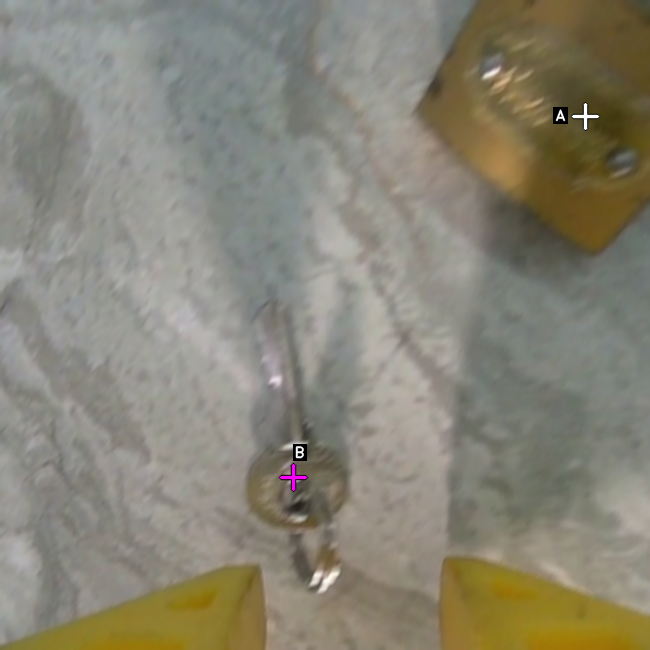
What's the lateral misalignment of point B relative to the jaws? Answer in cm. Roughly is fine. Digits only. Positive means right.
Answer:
-1
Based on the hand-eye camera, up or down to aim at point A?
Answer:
up
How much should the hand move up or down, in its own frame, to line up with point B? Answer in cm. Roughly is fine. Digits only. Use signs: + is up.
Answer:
1
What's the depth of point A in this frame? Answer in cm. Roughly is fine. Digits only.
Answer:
7
